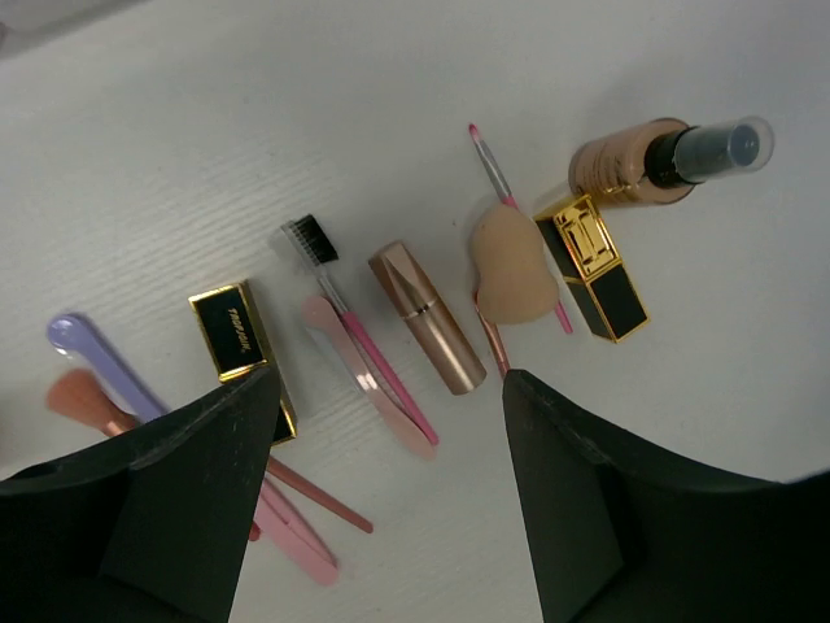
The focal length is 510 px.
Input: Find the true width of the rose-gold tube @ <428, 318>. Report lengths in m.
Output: Approx. 0.02 metres.
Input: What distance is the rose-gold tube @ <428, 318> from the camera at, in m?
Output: Approx. 0.24 metres.
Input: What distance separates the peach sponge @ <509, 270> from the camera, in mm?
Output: Approx. 228 millimetres.
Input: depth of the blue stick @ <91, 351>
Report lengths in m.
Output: Approx. 0.22 metres.
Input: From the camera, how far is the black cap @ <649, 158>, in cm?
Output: Approx. 21 centimetres.
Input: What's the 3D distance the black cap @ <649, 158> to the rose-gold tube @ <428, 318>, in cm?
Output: Approx. 12 centimetres.
